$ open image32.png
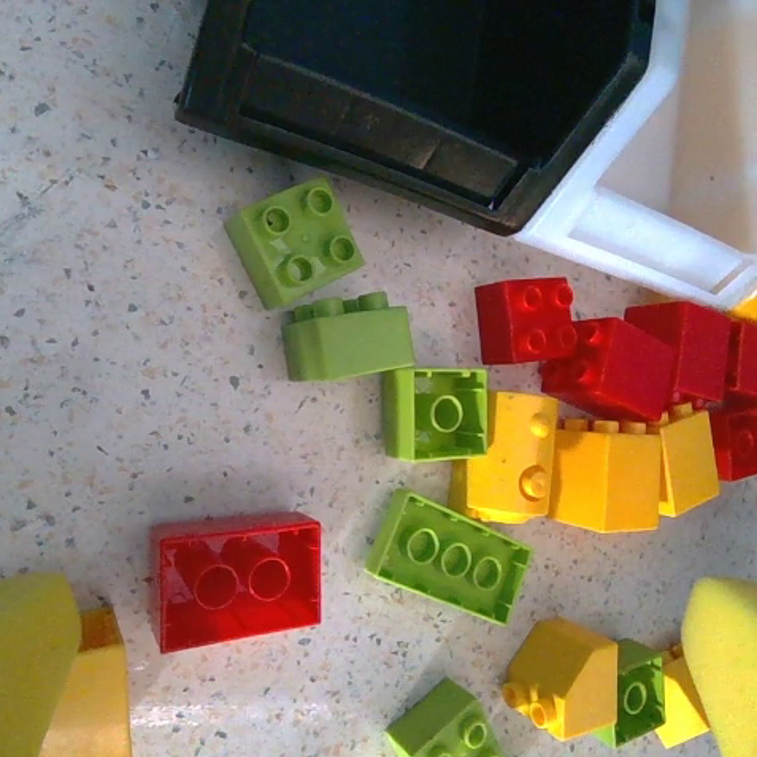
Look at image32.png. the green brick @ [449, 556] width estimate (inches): 1.3
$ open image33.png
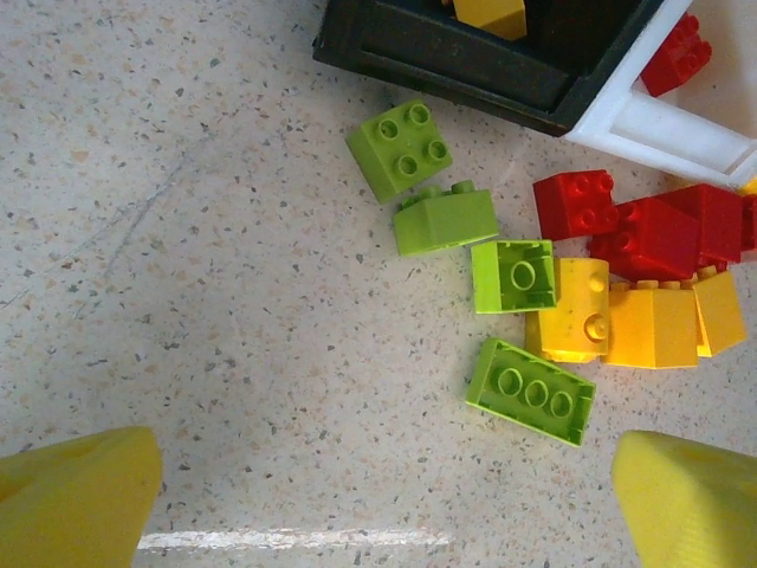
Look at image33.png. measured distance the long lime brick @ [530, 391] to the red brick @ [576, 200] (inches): 3.7
